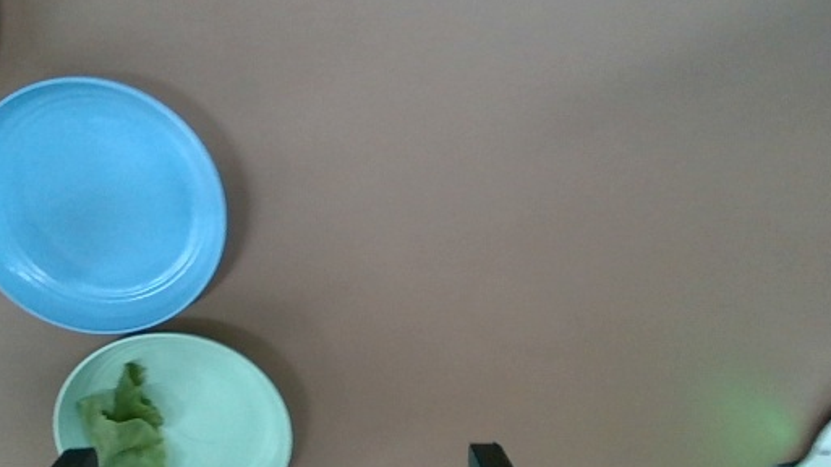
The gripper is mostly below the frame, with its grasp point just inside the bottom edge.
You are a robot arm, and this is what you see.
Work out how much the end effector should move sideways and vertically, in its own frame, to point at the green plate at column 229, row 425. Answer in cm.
7.1 to the left / 15.4 down
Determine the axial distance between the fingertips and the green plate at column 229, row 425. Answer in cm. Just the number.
35.9
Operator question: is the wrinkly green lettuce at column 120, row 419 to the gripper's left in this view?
yes
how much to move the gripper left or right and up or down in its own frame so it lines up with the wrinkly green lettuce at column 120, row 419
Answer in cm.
16.0 to the left / 14.3 down
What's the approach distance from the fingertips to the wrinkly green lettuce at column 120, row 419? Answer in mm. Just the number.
349
